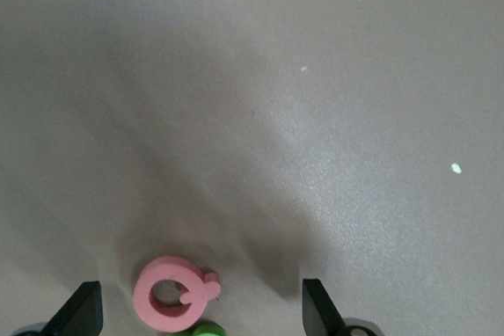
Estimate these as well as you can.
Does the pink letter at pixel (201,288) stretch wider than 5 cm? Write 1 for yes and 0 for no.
0
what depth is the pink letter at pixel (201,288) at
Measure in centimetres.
approximately 14.7 cm
